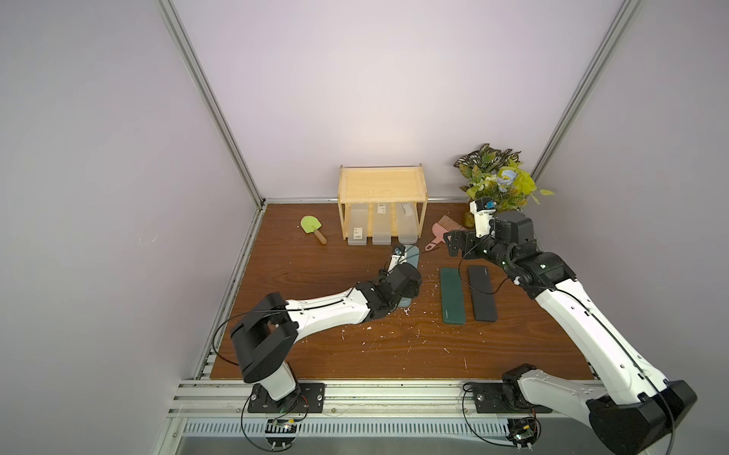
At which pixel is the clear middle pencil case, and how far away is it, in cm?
(381, 213), 113.4 cm
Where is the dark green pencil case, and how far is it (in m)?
(452, 301), 0.903 m
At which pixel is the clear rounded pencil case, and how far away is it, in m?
(406, 213), 1.146 m
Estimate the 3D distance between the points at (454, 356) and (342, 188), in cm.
65.1
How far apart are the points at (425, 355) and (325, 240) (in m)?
0.53
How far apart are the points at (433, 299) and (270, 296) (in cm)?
61.1
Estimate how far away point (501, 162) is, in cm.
98.9
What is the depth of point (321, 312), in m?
0.51
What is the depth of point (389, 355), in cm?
82.3
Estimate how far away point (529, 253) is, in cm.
53.6
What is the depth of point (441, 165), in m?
1.13
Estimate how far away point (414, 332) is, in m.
0.87
